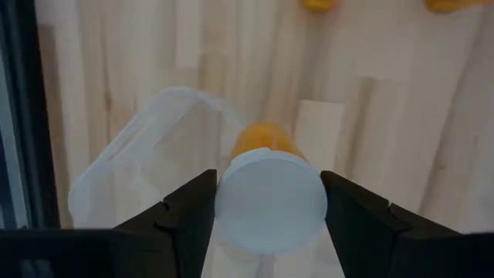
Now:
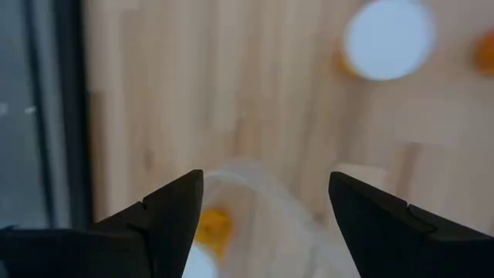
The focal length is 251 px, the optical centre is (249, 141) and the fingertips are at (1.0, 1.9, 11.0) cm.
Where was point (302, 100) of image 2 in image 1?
[266, 33]
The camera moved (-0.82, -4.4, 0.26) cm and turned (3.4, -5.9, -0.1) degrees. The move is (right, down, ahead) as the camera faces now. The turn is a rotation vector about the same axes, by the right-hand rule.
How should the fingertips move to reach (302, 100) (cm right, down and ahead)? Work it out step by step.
In image 1: (266, 33)
Lens distortion: small
Corrected for the turn = (266, 33) rotated by (-3.4, 5.9, 0.1) degrees = (292, 49)
Disparity in y = 49 − 100 = -51 px
Pixels from centre = 49 − 141 = -92 px
Depth = (focal length × move down − pixels from centre × move ahead) / disparity = (251 × (-4.4) − (-92) × 0.26) / (-51) = (-1104.4 − (-23.92)) / (-51) = -1080.48 / (-51) = 21.2 cm
Right of the camera = (x − centre x) × depth / focal length = (302 − 249) × 21.2 / 251 = 4.5 cm
Down from the camera = (y − centre y) × depth / focal length = (100 − 141) × 21.2 / 251 = -3.5 cm
From the fingertips = (right, down, depth) − fingertips = (4.5, -3.5, 21.2) − (1.0, 1.9, 11.0) = (3.5, -5.4, 10.2) cm
Between the fingers? no
